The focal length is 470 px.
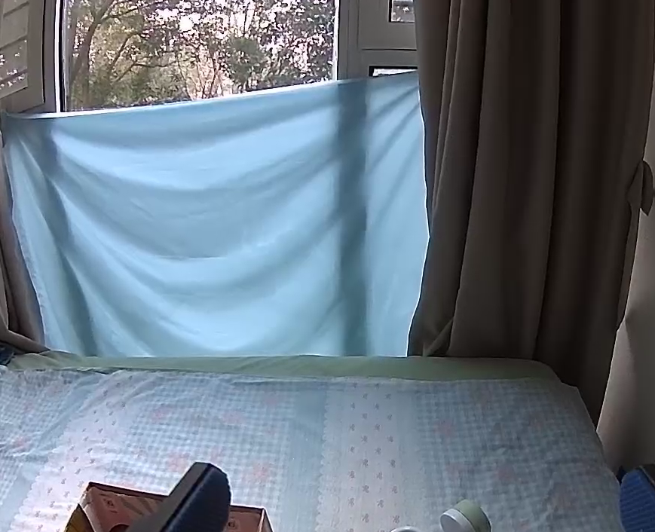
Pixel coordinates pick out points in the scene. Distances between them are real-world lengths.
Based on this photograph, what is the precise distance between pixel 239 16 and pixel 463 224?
78.9 cm

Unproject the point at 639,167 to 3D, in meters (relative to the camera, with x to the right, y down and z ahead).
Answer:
(0.610, -0.224, 0.767)

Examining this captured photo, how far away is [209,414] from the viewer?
89.8 centimetres

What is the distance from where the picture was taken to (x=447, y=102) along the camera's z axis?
33.04 inches

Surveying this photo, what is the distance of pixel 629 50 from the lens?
723mm

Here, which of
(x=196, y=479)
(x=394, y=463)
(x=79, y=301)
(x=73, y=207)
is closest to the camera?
(x=196, y=479)

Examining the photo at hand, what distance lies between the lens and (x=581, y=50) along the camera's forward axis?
75.4cm

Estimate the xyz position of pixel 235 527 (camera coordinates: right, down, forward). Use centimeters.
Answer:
(-14.8, 36.3, 57.9)

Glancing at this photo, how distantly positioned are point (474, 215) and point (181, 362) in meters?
0.754

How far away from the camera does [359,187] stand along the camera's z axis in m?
1.136

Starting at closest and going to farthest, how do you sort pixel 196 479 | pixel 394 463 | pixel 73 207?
pixel 196 479, pixel 394 463, pixel 73 207

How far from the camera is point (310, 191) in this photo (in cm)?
115.4

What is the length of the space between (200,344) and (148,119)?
65.9cm

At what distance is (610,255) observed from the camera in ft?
2.783

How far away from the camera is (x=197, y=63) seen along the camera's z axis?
3.675 ft

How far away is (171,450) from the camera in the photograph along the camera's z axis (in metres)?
0.808

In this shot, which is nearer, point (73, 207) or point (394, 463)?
point (394, 463)

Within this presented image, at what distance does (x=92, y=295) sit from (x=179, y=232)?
0.392m

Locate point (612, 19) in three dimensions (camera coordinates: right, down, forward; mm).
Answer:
(540, -539, 723)

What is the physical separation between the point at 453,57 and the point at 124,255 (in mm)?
1005

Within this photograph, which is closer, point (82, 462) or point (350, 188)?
point (82, 462)

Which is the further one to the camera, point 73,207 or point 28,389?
point 73,207

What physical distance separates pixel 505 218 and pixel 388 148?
351 mm
